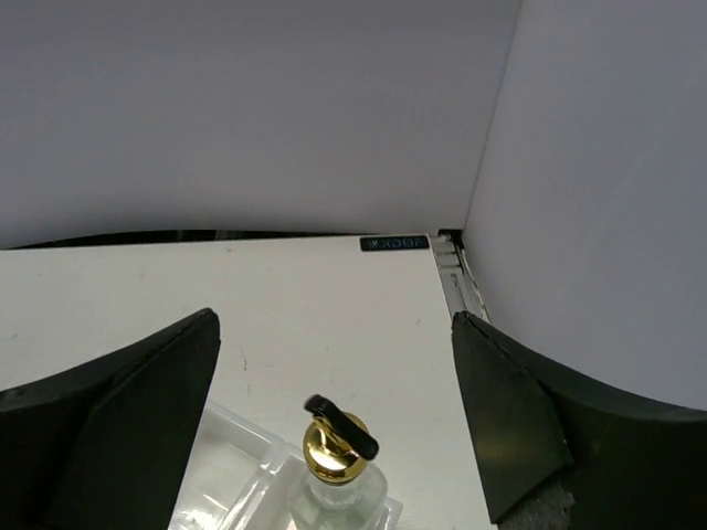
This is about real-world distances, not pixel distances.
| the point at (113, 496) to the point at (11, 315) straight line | 67.0 centimeters |
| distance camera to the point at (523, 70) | 48.9 centimeters |
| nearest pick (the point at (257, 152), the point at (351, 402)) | the point at (351, 402) |
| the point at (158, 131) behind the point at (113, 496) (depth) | 49.8 centimeters |
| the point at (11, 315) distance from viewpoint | 59.8 centimeters |
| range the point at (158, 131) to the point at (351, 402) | 44.0 centimeters |
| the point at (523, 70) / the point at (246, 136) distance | 35.7 centimeters |
